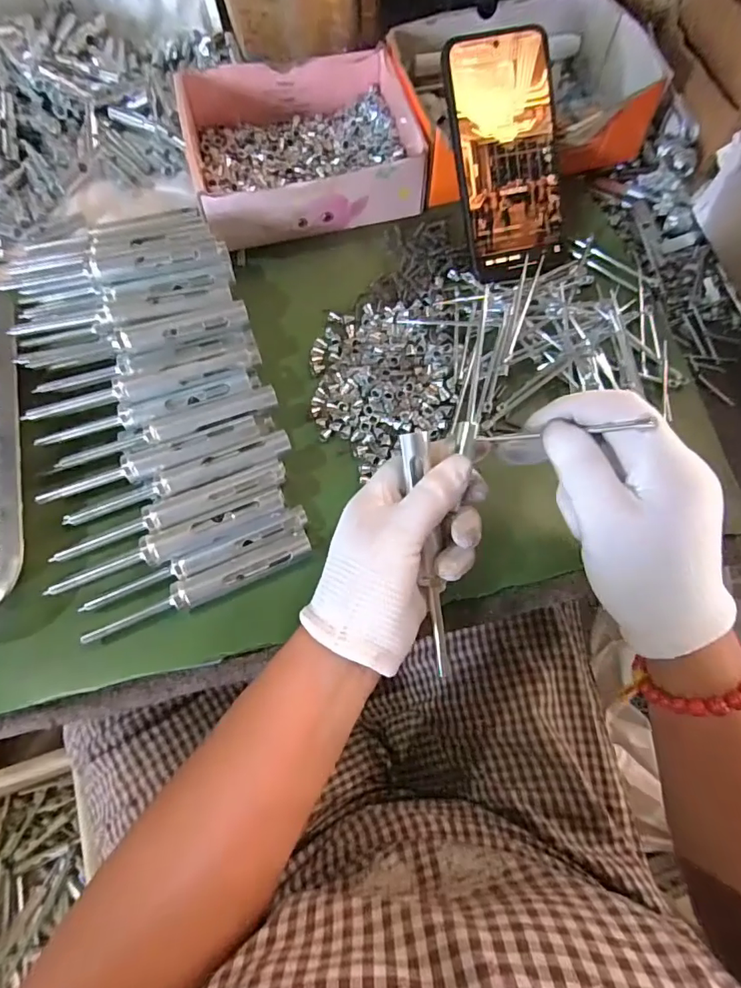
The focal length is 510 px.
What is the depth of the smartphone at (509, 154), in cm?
37.7
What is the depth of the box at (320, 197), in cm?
41.4
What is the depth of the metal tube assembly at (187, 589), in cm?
31.7
